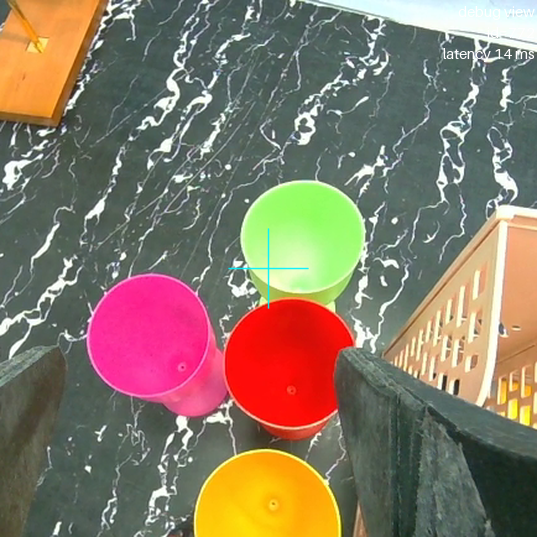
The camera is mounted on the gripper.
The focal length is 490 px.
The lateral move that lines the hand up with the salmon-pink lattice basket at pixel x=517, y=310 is 7.4 inches right.
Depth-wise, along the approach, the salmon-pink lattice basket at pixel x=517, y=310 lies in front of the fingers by 3.7 inches.
